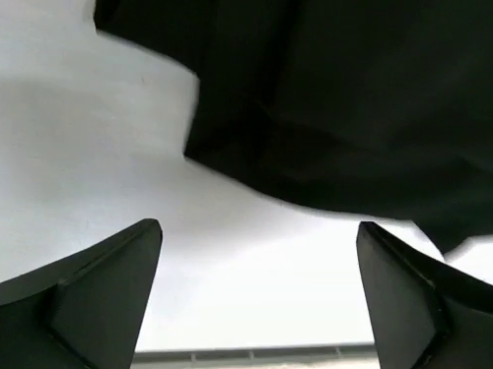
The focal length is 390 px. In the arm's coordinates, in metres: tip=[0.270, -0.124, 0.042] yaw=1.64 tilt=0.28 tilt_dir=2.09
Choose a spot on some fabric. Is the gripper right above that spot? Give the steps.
Fabric: pixel (390, 83)
Going straight down, the gripper lands at: (244, 181)
Offset right in the picture ≈ 0.056 m
Offset up in the picture ≈ 0.044 m
Picture right, in the arm's axes = (cos(yaw), sin(yaw)) = (cos(1.64), sin(1.64)) = (-0.069, 0.998)
Picture up, in the arm's axes = (-sin(yaw), cos(yaw)) = (-0.998, -0.069)
Move = offset right × picture right + offset up × picture up = 0.056 × (-0.069, 0.998) + 0.044 × (-0.998, -0.069) = (-0.048, 0.053) m
New position = tip + move = (0.270, -0.124) + (-0.048, 0.053) = (0.222, -0.071) m
Distance to move = √((-0.048)² + 0.053²) = 0.072 m
Lined up (within 0.02 m)? 0.072 ≥ 0.02, so no
